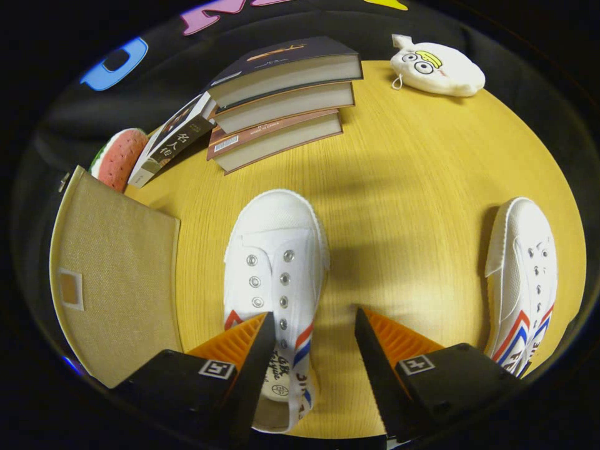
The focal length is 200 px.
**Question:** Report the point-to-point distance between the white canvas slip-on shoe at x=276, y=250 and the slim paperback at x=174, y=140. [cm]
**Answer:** roughly 29.0 cm

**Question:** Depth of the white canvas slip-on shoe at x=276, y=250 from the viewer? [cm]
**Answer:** It's roughly 14.5 cm from the lens.

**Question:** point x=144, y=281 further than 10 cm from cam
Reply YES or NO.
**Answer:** YES

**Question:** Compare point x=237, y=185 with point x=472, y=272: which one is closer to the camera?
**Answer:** Point x=472, y=272 is the nearer one.

